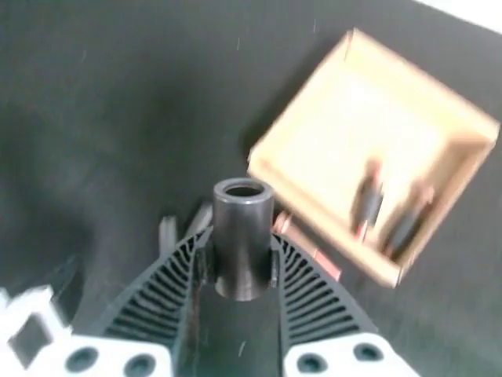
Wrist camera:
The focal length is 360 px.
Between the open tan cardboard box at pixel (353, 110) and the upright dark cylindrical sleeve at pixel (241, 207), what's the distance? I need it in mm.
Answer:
About 269 mm
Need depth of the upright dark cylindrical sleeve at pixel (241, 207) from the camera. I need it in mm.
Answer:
About 114 mm
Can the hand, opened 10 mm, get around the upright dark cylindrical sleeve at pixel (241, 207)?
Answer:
No
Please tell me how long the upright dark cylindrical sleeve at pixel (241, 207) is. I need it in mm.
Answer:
About 45 mm
